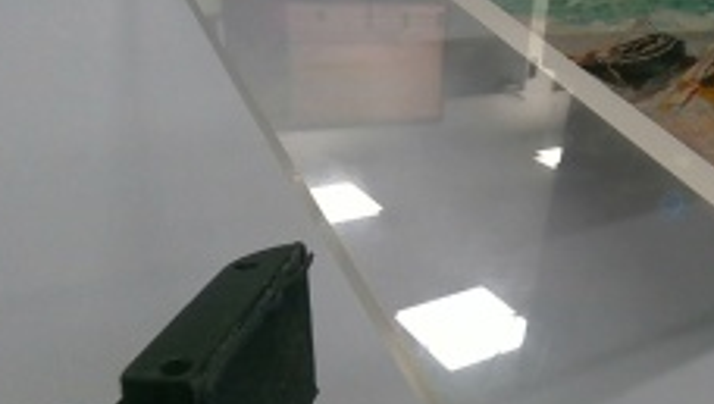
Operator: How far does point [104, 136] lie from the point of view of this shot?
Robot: About 18.8 centimetres.
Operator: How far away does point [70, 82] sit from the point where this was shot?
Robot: That's 19.8 centimetres.
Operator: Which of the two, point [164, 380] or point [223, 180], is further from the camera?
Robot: Point [223, 180], I'd say.
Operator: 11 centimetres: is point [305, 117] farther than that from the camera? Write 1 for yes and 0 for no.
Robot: 1
